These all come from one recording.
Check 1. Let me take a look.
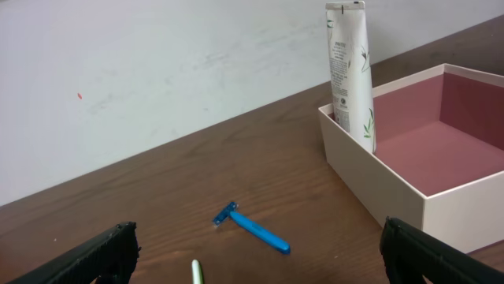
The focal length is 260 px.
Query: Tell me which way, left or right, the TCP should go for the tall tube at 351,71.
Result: right
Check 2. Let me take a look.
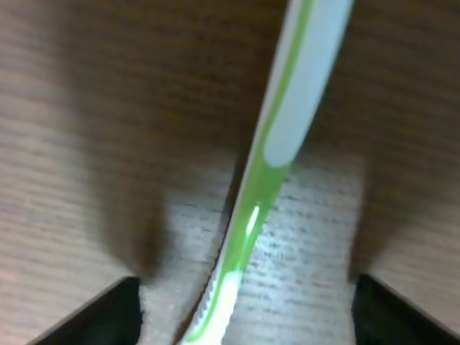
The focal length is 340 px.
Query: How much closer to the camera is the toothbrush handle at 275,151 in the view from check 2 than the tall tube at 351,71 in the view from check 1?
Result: 212 mm
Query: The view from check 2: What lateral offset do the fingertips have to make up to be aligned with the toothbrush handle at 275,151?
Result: 9 mm to the right
